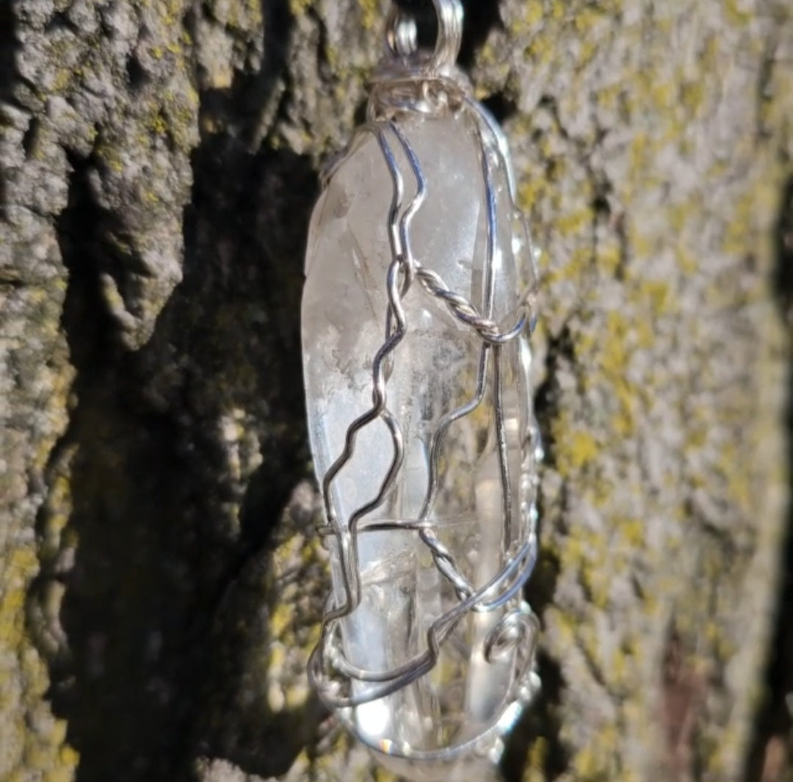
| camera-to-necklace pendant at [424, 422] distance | 99 millimeters |
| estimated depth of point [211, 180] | 108 millimeters |
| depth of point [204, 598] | 111 millimeters |
